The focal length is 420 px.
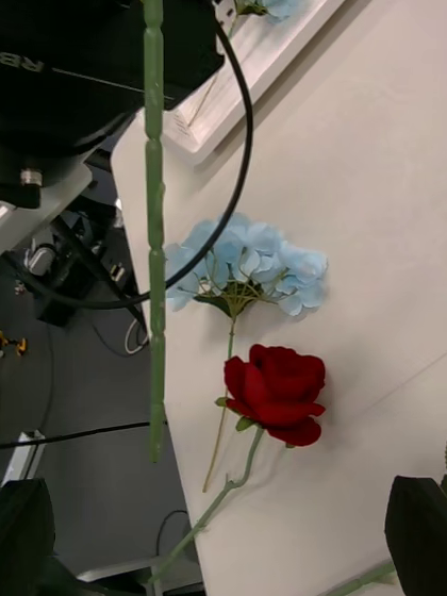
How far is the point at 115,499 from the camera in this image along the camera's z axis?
5.737ft

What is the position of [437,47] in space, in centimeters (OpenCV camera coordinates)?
(22.0, -25.7, 42.3)

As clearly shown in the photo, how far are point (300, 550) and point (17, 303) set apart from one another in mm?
3797

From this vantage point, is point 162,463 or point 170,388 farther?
point 162,463

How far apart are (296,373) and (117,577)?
51.4cm

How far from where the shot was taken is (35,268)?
8.553ft

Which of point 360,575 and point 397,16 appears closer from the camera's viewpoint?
point 360,575

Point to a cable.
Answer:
(249,134)

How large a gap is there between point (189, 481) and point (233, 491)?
6.2 cm

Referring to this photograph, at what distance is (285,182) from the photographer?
1.688 ft

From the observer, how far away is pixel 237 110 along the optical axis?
1.940 ft

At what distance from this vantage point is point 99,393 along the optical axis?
7.009 ft

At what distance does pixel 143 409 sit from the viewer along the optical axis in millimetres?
1838

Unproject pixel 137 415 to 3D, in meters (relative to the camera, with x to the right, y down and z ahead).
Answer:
(-0.379, 0.519, 1.853)

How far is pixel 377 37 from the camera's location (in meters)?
0.493

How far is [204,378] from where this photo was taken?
49.0cm

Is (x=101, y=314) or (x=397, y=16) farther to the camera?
(x=101, y=314)

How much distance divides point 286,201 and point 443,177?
177mm
